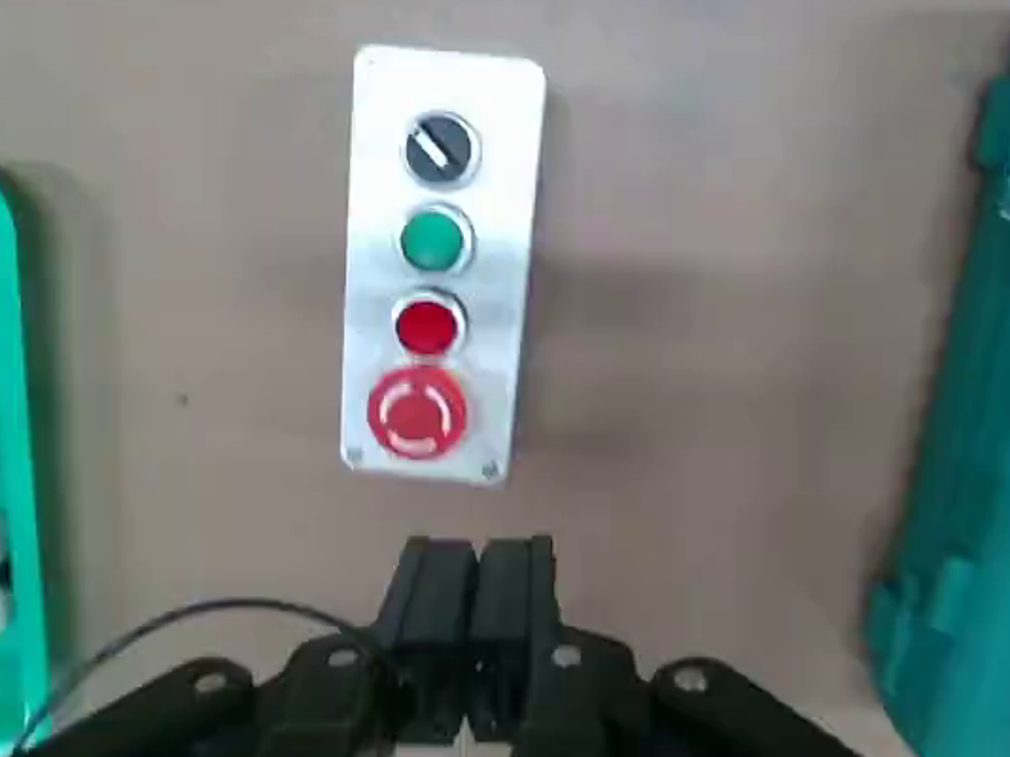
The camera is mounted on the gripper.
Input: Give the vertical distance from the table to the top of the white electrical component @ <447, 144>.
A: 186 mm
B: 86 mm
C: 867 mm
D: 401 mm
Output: B: 86 mm
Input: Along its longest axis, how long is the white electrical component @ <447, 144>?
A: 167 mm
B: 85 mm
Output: A: 167 mm
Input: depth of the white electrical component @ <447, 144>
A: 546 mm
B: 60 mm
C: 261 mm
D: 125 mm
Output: C: 261 mm
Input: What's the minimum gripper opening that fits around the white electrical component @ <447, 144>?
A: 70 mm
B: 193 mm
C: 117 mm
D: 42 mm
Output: A: 70 mm
